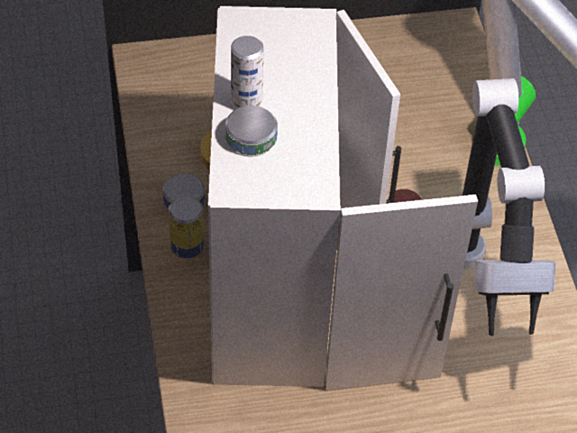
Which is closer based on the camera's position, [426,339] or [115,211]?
[426,339]

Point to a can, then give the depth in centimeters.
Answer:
(246, 71), 237.2 centimeters

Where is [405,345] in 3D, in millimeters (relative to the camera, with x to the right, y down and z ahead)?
(210, 231, 2663)

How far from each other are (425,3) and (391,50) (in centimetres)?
14.9

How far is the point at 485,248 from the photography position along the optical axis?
2924mm

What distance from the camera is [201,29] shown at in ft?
10.790

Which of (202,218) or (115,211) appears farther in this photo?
(115,211)

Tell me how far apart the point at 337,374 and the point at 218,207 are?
20.68 inches

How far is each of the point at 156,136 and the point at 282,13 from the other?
2.012 feet

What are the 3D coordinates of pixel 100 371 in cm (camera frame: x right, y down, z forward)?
(-47.8, 39.3, 376.4)

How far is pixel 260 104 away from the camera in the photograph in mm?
2451

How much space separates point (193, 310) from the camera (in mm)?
2850

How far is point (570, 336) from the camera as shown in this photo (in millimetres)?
2839

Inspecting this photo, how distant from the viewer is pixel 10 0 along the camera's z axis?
457.3 centimetres

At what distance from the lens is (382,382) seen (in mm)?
2754

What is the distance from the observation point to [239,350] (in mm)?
2657

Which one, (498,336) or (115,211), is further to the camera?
(115,211)

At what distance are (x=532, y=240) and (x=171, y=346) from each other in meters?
0.717
